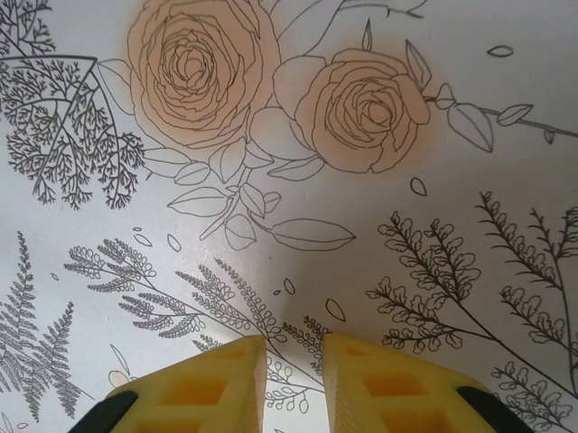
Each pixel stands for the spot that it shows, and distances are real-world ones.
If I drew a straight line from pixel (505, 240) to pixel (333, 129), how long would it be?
44 millimeters
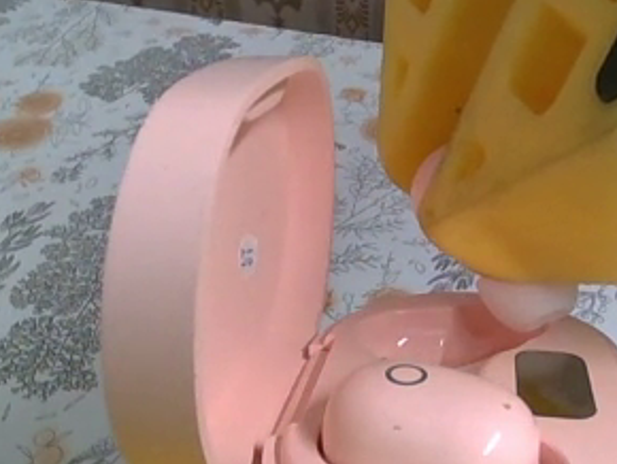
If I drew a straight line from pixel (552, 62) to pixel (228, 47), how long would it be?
603 millimeters
